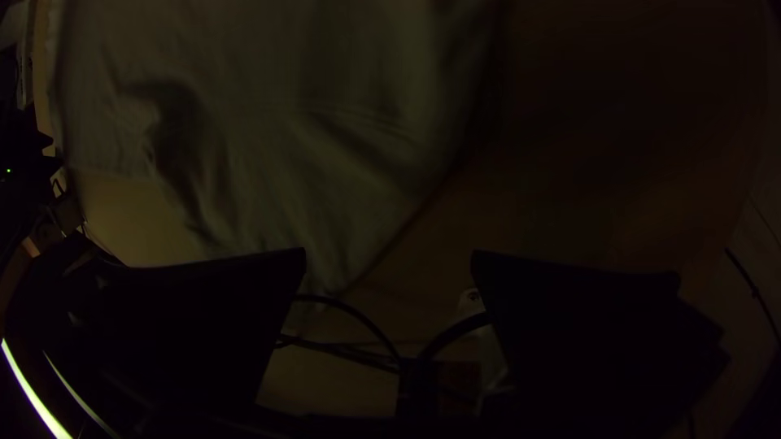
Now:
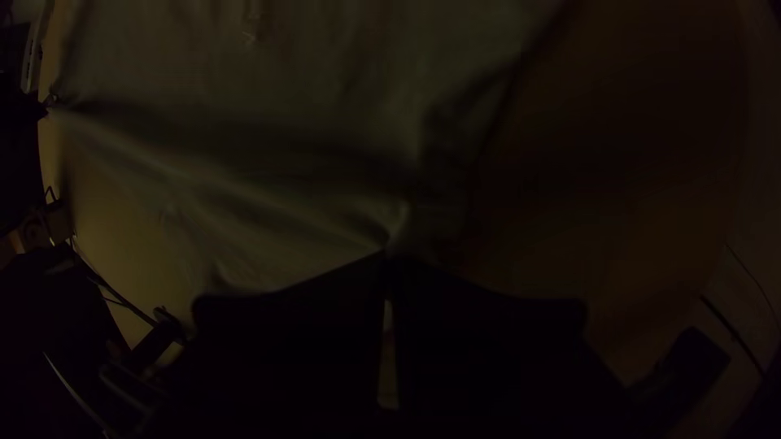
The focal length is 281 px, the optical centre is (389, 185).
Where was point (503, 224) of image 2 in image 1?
[526, 119]
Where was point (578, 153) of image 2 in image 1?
[602, 38]
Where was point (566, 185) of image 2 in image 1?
[594, 75]
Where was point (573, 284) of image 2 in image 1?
[611, 201]
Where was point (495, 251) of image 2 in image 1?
[521, 154]
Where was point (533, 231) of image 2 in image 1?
[562, 129]
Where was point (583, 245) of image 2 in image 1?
[620, 152]
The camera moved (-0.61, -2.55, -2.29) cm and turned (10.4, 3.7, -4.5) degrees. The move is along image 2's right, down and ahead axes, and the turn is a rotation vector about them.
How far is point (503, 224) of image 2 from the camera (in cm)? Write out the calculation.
In image 1: (526, 119)
Lens distortion: too large to triangulate
Depth by eye ≈ 14.4 cm
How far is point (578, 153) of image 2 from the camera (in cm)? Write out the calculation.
In image 1: (602, 38)
Lens distortion: too large to triangulate
Depth by eye ≈ 12.8 cm
